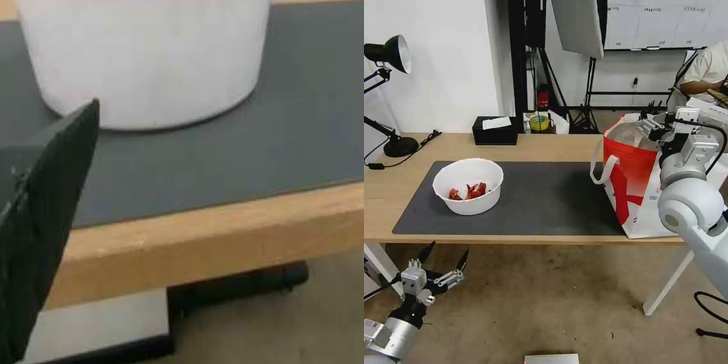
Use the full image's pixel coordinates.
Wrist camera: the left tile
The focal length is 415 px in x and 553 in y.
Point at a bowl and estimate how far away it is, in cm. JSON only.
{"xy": [140, 33], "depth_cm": 27.5}
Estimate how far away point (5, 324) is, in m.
0.082
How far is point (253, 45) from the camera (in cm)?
33.6
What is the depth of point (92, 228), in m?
0.234
